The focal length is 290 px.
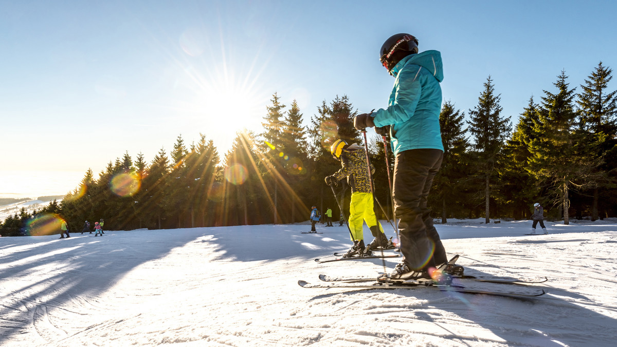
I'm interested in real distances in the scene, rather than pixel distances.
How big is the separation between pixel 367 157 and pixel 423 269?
4.97 ft

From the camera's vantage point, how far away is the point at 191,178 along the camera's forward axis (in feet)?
119

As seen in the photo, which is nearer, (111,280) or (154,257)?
(111,280)

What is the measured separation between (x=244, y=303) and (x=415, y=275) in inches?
58.7

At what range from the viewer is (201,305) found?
2826mm

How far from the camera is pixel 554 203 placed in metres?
22.5

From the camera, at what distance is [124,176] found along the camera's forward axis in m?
41.5

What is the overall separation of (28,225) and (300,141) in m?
48.3

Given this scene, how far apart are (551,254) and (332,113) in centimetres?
2471

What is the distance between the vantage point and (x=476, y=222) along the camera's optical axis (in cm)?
2320

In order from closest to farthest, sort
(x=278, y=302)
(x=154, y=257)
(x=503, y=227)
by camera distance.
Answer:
1. (x=278, y=302)
2. (x=154, y=257)
3. (x=503, y=227)

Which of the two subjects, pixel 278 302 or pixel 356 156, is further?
pixel 356 156

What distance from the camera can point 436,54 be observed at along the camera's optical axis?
2502 millimetres

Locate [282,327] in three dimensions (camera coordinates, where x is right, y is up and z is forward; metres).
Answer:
(-0.16, -0.98, 1.84)

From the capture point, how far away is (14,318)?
11.4ft

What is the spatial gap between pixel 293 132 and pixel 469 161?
1641cm

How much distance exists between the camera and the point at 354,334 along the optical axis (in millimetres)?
1615

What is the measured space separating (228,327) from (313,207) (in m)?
14.3

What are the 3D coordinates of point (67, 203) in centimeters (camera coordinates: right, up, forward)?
(-3517, -439, 4234)

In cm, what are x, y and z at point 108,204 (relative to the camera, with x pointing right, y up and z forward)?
(-2624, -402, 3809)

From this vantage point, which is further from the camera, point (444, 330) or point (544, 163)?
point (544, 163)

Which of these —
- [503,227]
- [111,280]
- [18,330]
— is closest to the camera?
[18,330]

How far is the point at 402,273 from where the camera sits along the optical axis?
96.3 inches
